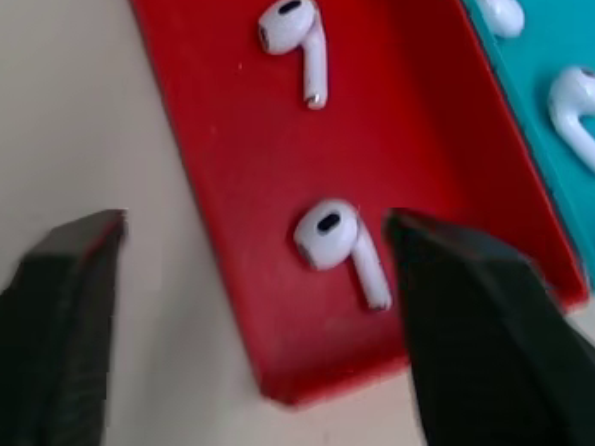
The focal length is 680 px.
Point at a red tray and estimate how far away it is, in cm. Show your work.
Position in the image: (415, 132)
Edges: (173, 127), (469, 22)
Apparent size = sqrt((469 - 173)^2 + (127 - 22)^2) = 314 px
Real size: about 9.3 cm
Depth = focal length * real size / apparent size = 680 * 9.3 / 314 = 20.1 cm
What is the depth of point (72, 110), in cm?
21.2
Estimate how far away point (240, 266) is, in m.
0.20
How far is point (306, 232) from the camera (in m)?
0.20
